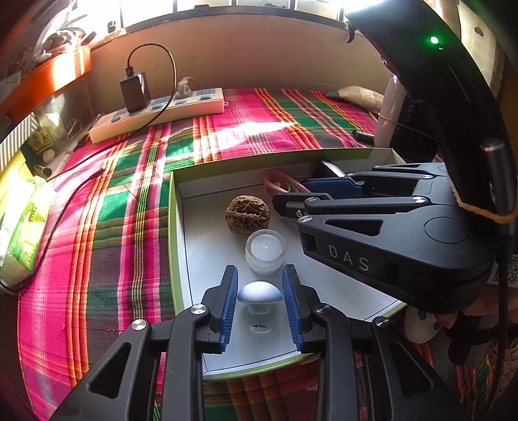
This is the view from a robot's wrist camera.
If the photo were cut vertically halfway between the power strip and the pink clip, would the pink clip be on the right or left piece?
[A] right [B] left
A
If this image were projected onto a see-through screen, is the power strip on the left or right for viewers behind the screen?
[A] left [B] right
B
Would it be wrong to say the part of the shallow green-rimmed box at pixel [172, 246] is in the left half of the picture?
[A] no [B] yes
A
